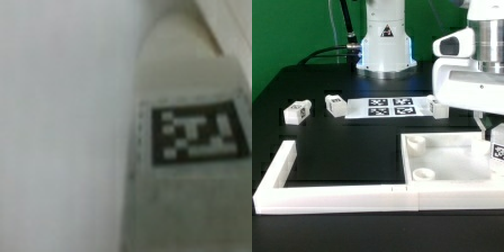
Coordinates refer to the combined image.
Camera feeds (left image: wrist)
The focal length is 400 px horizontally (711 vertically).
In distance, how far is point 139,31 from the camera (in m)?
0.148

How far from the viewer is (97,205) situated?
0.162 meters

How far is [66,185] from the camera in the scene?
160mm

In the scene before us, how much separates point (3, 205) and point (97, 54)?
0.163 ft

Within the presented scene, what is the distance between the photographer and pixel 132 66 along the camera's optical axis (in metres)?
0.150

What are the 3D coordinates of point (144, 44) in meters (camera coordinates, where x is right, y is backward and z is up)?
(0.007, -0.145, 0.017)

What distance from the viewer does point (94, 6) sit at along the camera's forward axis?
0.481ft

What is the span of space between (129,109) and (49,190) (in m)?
0.036

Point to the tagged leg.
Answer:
[202, 195]

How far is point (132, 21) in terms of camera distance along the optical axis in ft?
0.483

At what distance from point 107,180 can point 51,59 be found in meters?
0.034

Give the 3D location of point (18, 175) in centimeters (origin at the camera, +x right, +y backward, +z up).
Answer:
(-4.0, -16.0, -1.0)

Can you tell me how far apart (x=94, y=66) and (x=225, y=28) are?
52mm

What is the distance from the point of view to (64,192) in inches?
6.34

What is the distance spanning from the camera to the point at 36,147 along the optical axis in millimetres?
158
